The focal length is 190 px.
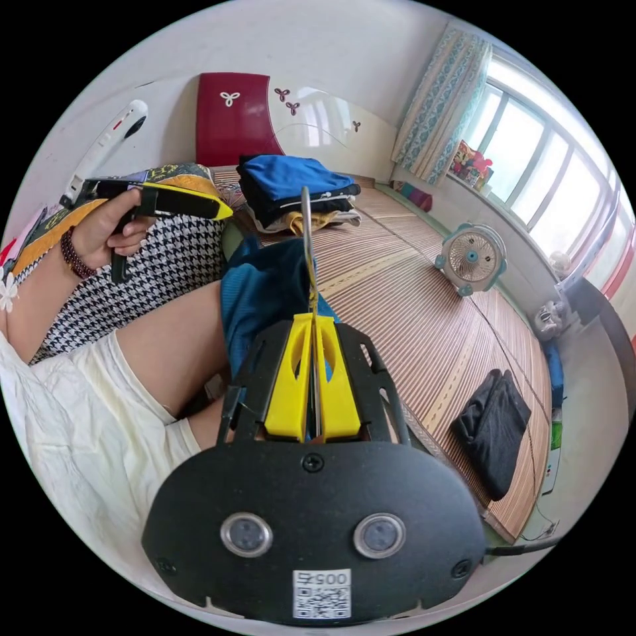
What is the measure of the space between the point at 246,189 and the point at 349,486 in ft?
2.07

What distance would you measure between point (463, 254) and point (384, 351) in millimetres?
572

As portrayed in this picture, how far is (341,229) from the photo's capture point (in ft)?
2.09

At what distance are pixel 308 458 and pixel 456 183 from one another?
1838 mm

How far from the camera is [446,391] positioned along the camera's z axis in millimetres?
368

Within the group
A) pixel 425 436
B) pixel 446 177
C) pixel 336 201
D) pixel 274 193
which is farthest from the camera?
pixel 446 177

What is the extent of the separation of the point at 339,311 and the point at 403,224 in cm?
81.4

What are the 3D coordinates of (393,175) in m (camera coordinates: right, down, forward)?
(0.672, -1.323, 1.315)

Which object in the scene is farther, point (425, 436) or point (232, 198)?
point (232, 198)

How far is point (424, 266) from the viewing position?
0.66m

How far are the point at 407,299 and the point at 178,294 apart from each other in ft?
2.37

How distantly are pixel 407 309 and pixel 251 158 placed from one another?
63.2 centimetres

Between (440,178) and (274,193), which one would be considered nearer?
(274,193)

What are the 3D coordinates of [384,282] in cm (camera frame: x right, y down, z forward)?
(18.9, -11.3, 52.3)

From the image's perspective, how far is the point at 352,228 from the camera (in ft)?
2.19

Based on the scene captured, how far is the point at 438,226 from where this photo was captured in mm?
1169

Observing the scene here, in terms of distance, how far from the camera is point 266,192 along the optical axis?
38.9 centimetres

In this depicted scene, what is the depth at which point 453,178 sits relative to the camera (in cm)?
99.2

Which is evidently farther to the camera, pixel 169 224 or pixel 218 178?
pixel 218 178

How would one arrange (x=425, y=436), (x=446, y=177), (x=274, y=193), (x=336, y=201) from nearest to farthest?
(x=425, y=436) → (x=274, y=193) → (x=336, y=201) → (x=446, y=177)

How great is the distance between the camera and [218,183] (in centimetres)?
57.7

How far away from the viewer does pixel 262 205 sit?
409mm

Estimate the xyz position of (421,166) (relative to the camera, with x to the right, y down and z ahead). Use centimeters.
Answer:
(80.5, -122.7, 105.0)
